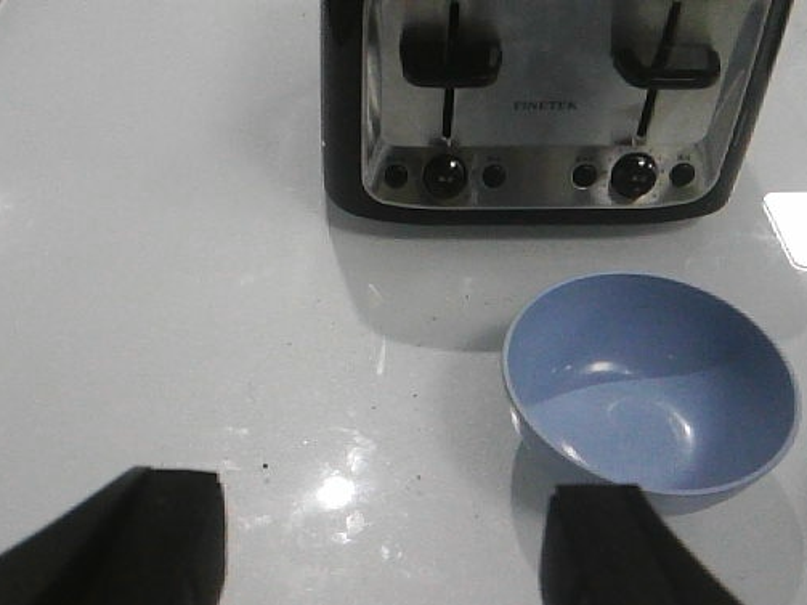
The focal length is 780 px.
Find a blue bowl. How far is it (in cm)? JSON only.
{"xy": [642, 381], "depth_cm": 42.5}
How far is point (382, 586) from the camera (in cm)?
35.7
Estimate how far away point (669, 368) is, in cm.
42.2
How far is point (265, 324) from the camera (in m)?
0.46
